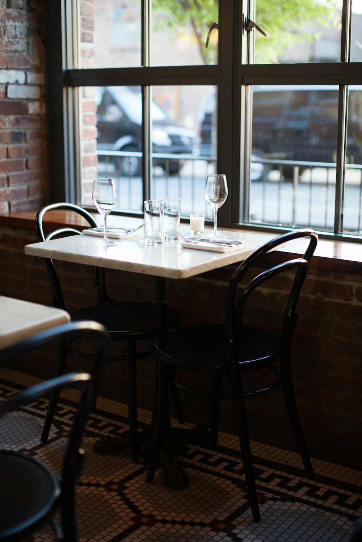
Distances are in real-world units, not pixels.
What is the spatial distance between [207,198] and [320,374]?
774mm

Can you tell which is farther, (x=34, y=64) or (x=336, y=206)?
(x=34, y=64)

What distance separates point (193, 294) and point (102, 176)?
5962 mm

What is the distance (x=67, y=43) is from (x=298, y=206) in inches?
148

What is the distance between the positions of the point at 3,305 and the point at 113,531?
86cm

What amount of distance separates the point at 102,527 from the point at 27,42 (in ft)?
7.59

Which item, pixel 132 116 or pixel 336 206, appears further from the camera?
pixel 132 116

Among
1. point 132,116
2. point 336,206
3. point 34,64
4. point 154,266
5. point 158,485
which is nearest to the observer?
point 154,266

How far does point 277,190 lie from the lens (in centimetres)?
759

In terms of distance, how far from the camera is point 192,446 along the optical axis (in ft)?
7.80

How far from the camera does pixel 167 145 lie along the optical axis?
8.97m

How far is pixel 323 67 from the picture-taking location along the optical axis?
2.37 meters

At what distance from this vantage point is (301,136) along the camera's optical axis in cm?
445

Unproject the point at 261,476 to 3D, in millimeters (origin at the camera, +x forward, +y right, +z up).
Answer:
(2154, 285, -734)

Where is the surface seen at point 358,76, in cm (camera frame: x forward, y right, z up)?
(231, 68, 74)

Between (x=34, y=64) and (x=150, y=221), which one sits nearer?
(x=150, y=221)

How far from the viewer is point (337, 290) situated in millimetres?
2150

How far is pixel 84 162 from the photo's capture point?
10.7ft

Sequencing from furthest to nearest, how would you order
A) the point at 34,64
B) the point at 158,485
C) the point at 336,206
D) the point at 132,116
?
1. the point at 132,116
2. the point at 34,64
3. the point at 336,206
4. the point at 158,485

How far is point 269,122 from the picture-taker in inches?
146

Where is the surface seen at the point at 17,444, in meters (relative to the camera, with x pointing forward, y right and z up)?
(2.36, -0.64, -0.68)

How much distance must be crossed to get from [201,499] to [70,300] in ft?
4.14

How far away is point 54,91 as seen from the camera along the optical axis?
312 cm
